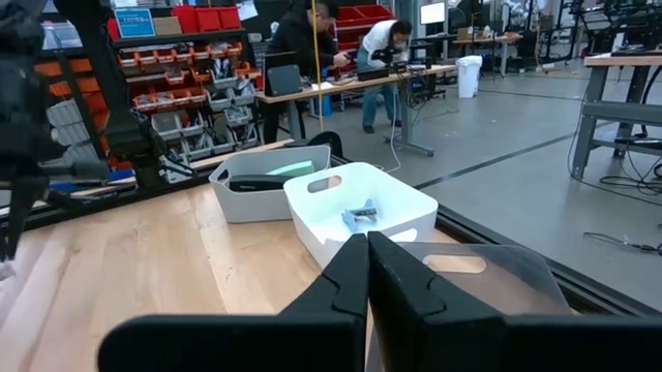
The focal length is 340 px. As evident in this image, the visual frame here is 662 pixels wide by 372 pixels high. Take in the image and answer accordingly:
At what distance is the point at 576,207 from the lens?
1999 millimetres

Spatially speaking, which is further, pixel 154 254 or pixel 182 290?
pixel 154 254

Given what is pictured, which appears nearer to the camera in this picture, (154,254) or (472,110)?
(154,254)

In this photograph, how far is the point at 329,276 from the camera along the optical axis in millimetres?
73

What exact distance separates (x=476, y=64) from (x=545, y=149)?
2065 mm

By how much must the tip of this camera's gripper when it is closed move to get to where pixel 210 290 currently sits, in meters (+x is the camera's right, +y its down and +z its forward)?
(-0.160, 0.107, 0.300)

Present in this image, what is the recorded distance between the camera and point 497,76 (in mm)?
5637

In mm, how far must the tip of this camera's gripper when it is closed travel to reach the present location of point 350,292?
44

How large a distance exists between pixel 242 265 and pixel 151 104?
196.3 centimetres

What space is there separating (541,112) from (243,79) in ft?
11.247

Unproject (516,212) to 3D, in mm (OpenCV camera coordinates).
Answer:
(1115, 144, 2021)

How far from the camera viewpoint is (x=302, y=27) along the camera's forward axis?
2.359 m

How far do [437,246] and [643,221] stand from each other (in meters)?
2.173

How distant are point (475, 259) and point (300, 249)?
0.238m

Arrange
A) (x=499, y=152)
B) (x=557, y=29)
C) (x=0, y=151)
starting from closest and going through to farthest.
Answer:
(x=0, y=151) < (x=499, y=152) < (x=557, y=29)

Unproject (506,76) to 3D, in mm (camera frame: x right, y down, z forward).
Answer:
(2908, -1867, 5578)

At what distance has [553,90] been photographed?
464.2 centimetres

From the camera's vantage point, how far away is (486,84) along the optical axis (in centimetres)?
532.7

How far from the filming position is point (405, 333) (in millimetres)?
66

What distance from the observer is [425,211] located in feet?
1.213

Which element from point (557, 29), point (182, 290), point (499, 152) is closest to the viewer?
point (182, 290)

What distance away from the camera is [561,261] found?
1590 millimetres

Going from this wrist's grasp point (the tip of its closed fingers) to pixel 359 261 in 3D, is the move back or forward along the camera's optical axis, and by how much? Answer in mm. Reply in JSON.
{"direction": "back", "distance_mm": 28}

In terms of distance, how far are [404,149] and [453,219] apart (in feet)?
9.320

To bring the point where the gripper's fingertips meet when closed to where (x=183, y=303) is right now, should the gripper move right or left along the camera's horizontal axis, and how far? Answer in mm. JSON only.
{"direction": "left", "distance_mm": 185}

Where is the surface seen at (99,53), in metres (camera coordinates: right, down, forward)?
(-0.405, -0.236, 0.579)

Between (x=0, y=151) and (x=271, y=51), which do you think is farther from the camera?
(x=271, y=51)
